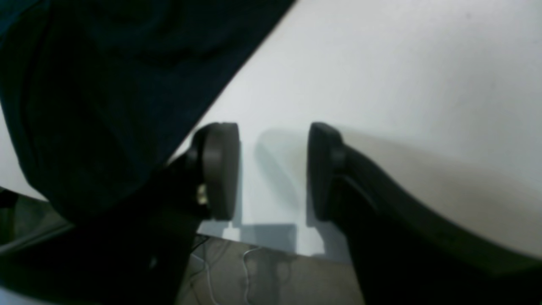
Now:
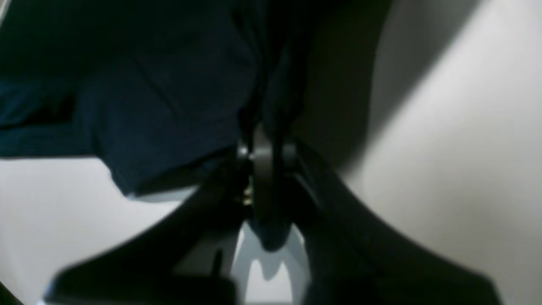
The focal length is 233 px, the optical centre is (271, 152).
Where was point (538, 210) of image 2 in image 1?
out of view
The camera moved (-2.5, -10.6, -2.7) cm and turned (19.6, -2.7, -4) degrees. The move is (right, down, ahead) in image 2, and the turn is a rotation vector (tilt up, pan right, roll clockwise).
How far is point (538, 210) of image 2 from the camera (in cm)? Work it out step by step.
In image 1: out of view, so can't triangulate
Depth: about 11.6 cm
